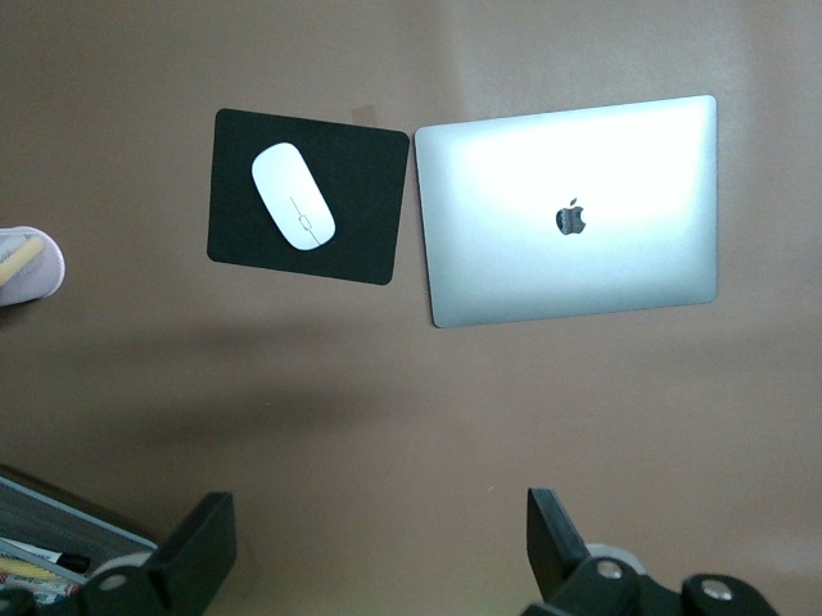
Tell me the width of the laptop in the real world. (Unit: centimeters) Digits only.
21.0
If you measured the laptop with a tape, what would you get along its longest side (centimeters)? Digits only.
30.4
